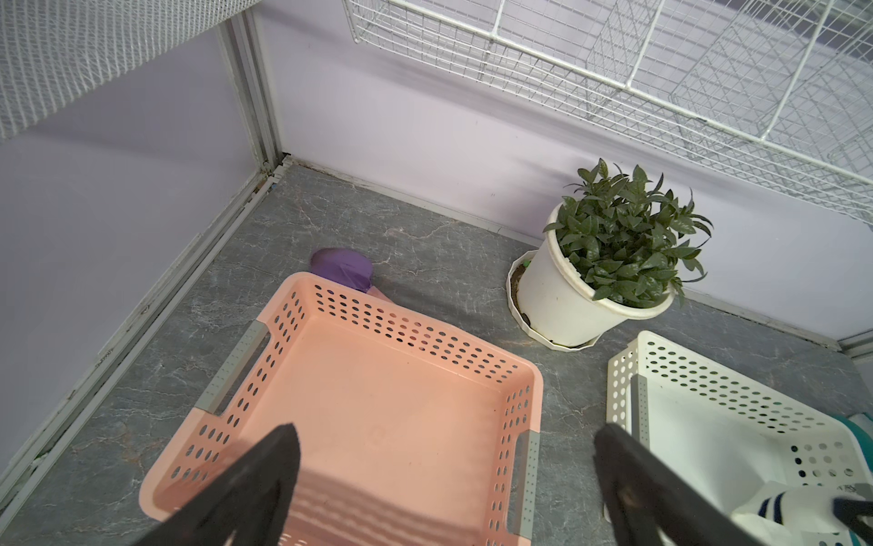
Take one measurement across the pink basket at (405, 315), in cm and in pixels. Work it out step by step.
True span ≈ 30.3 cm
Edge pixels: (205, 390), (537, 459)
Apparent span = √((537 - 205)² + (459 - 390)²) = 339 px
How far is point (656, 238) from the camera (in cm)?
32.6
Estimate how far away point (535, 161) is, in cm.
48.5
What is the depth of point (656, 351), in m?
0.425
